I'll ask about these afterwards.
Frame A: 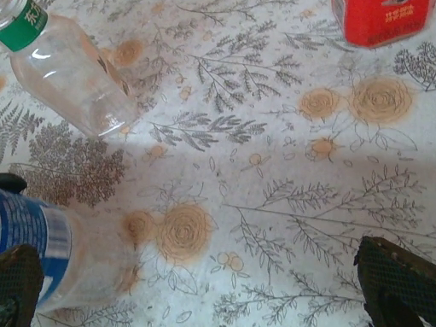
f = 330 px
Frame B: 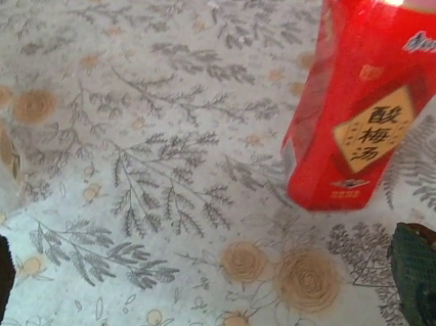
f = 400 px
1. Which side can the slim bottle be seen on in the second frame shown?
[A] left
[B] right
B
